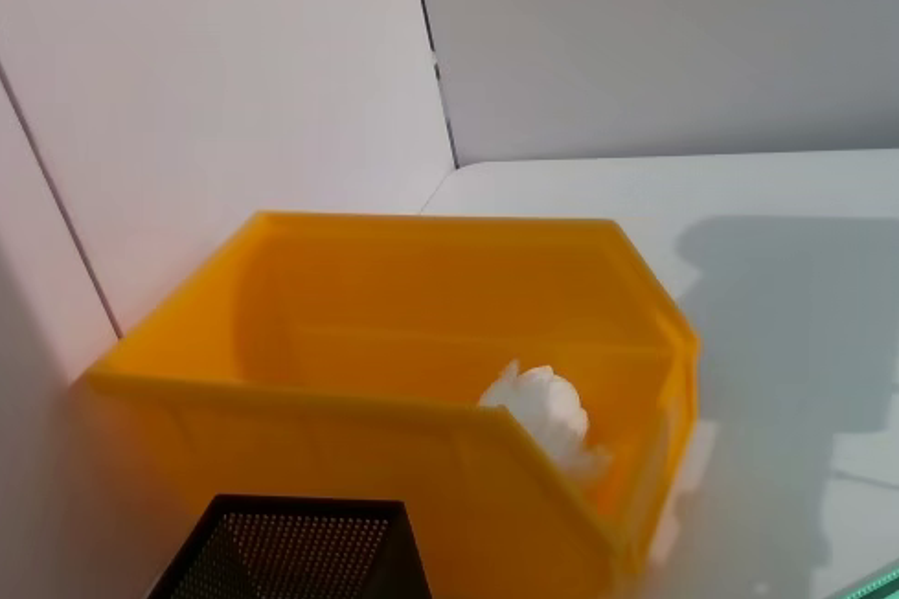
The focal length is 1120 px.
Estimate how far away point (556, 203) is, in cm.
76.4
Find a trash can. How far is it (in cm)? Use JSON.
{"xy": [317, 429], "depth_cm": 42.1}
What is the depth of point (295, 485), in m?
0.451
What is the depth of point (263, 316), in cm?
53.5
